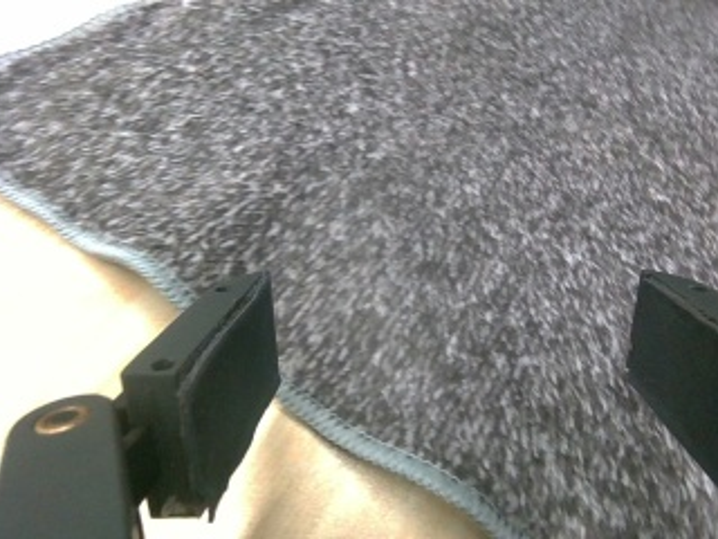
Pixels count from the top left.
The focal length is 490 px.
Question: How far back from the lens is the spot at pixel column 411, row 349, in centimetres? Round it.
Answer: I'd estimate 13 cm.

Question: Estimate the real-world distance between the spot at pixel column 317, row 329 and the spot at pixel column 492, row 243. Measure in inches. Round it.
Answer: approx 2 in

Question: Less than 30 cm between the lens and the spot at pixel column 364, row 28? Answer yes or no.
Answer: yes

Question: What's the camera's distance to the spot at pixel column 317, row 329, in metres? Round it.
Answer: The spot at pixel column 317, row 329 sits about 0.13 m away.

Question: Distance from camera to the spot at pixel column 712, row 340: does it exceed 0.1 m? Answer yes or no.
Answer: no

